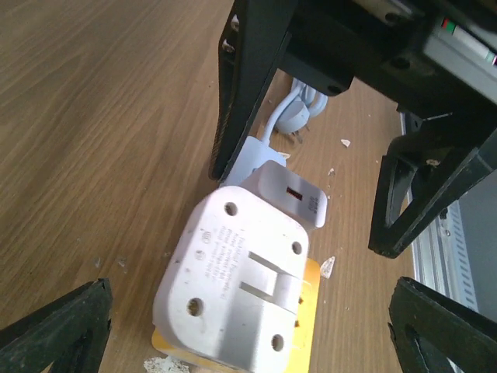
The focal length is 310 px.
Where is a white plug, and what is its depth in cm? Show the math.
Position in the image: (280, 186)
Edges: (255, 170), (325, 217)
Size in the image = √((325 - 255)² + (217 - 170)²) = 84 px
Real size ≈ 5.3 cm
Distance = focal length · real size / size in the image = 310 · 5.3 / 84 = 19.6 cm
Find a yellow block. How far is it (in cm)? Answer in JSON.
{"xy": [306, 316], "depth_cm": 14.5}
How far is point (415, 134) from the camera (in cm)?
16.6
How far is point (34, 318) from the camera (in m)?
0.068
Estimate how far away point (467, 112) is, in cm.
13.7
